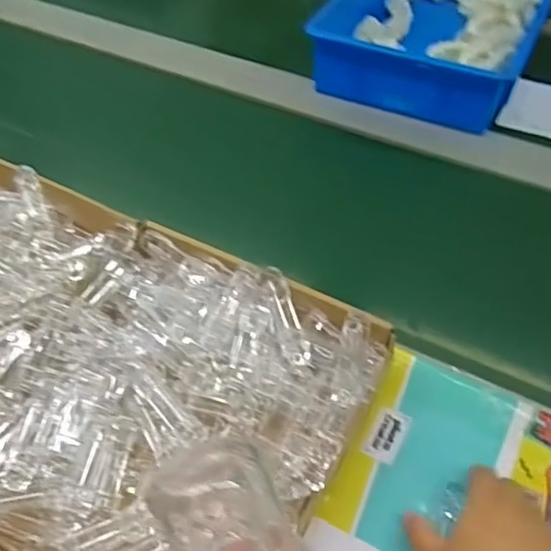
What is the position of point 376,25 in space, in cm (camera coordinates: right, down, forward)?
(14.9, -36.7, 92.7)

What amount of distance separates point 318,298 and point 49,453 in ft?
0.844

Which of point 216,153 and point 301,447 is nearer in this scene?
point 301,447

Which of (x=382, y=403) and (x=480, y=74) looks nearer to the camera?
(x=382, y=403)

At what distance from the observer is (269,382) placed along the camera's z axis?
18.58 inches

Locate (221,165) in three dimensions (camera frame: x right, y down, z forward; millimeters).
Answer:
(-86, -172, 973)

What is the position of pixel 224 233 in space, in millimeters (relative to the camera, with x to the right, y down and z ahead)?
(-85, -67, 1003)

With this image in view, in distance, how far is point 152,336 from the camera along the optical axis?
0.503 metres

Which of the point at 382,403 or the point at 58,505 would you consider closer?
the point at 58,505

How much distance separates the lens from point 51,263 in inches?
22.87

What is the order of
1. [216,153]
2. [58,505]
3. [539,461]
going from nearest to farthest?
[58,505] → [539,461] → [216,153]

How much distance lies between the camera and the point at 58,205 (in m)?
0.638

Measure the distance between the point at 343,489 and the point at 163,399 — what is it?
0.533ft

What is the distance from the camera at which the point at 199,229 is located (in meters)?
1.000

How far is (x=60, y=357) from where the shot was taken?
1.623ft

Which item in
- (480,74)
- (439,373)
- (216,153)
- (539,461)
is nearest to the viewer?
(539,461)

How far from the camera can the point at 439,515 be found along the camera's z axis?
1.499 feet

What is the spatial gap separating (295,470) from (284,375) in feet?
0.252

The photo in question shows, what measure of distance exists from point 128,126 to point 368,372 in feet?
1.996

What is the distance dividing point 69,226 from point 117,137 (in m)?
0.324

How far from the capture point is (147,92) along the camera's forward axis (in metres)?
0.911

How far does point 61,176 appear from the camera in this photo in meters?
0.920

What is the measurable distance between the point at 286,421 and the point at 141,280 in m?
0.183
